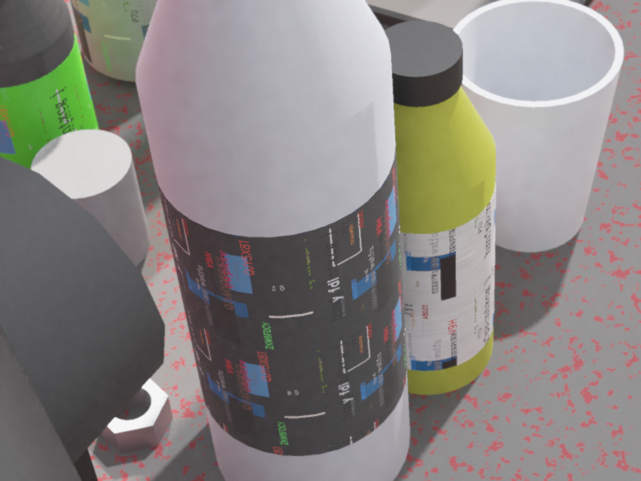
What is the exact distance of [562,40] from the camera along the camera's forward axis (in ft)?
1.975

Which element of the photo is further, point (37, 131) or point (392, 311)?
point (37, 131)

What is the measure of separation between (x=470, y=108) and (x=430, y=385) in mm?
124

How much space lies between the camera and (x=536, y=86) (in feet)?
2.036

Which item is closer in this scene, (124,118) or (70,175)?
(70,175)

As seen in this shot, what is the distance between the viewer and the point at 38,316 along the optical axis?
316mm

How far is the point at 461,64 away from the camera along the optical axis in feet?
1.574

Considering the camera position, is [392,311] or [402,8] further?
[402,8]

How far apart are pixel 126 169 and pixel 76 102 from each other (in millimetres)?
52

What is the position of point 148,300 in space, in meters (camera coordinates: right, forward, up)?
(-0.040, 0.337, -0.014)

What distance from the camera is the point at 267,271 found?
0.439m

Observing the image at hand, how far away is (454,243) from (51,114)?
20.7 centimetres

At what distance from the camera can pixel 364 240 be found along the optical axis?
445mm

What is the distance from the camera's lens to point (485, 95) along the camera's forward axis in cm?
55.6

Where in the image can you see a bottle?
(442,210)

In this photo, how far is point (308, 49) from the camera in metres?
0.396

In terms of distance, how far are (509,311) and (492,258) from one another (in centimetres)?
6.3

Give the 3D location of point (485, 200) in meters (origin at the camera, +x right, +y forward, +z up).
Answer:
(0.059, 0.511, 0.014)
